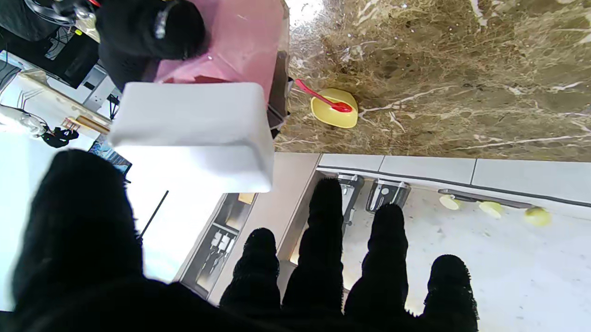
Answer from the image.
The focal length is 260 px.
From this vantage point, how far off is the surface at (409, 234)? Estimated at 62 centimeters.
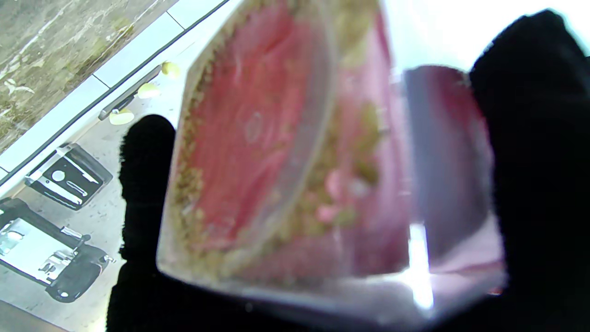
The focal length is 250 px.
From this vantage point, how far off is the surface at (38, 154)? Estimated at 48 centimeters.
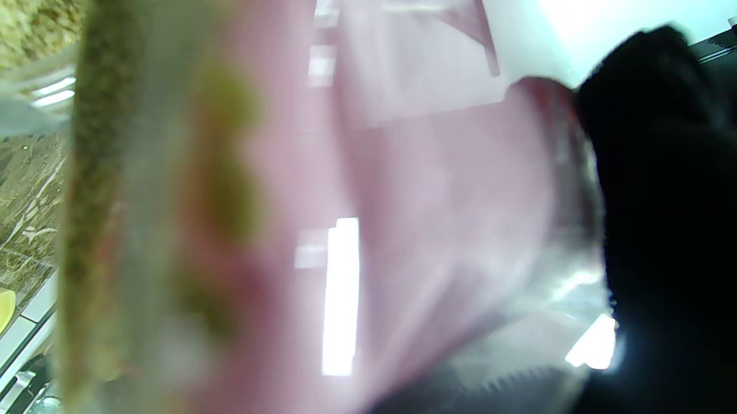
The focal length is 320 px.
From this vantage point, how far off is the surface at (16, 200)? Estimated at 24 centimeters.
